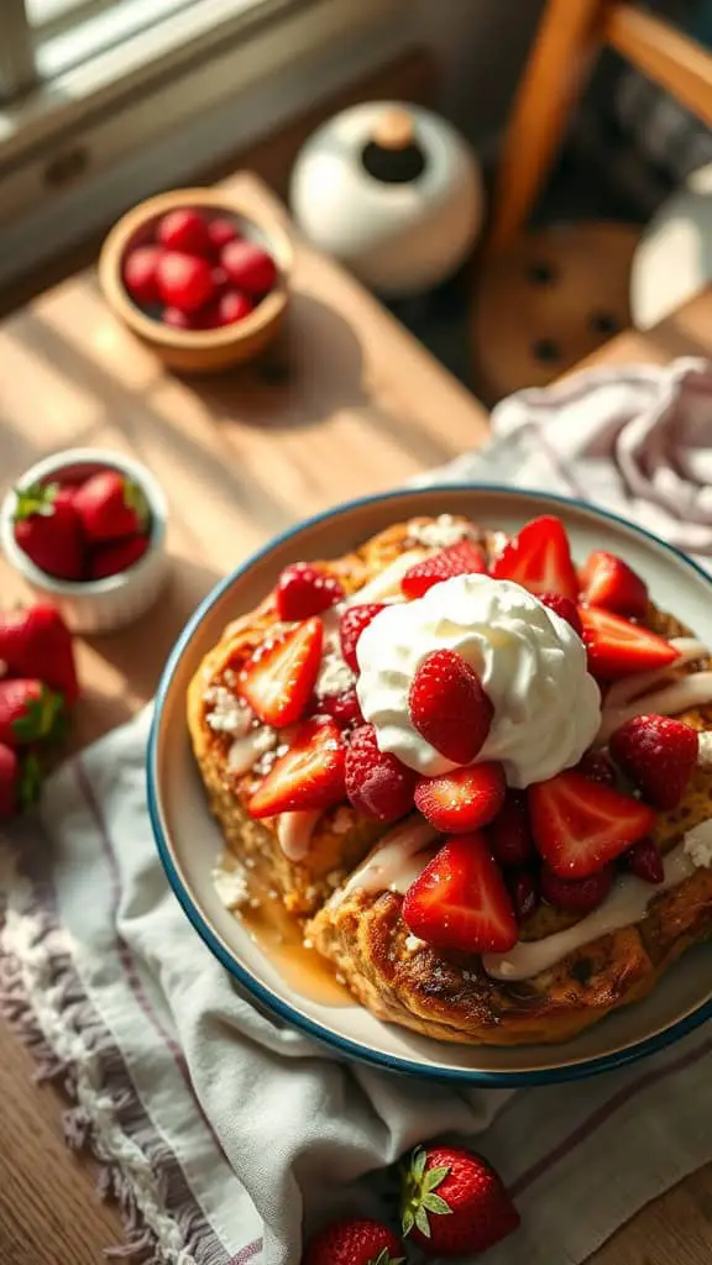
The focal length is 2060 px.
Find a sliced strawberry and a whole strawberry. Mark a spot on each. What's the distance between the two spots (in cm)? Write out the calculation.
Sliced strawberry: pixel (584, 824), depth ≈ 77.8 cm
Whole strawberry: pixel (454, 1202), depth ≈ 78.6 cm
Difference in the image plane ≈ 15.3 cm
Depth difference = 78.6 - 77.8 = 0.8 cm
Distance = sqrt(difference in the image plane^2 + depth difference^2) = sqrt(15.3^2 + 0.8^2) = 15.3 cm
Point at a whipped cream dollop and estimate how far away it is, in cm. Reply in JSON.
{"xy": [503, 667], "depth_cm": 77.5}
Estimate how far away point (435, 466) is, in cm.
96.6
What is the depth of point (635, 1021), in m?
0.801
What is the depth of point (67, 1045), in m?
0.837
